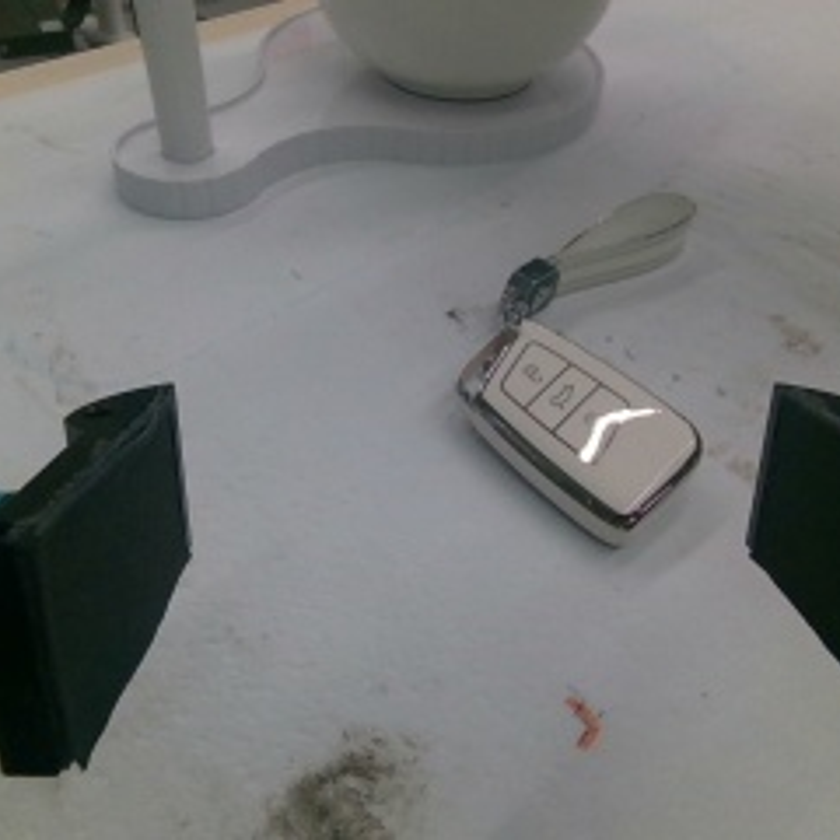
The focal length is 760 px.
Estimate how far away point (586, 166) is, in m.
0.33
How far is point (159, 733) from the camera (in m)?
0.16
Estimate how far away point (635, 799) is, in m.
0.15
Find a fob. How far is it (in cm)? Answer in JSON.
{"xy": [589, 435], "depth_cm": 19.9}
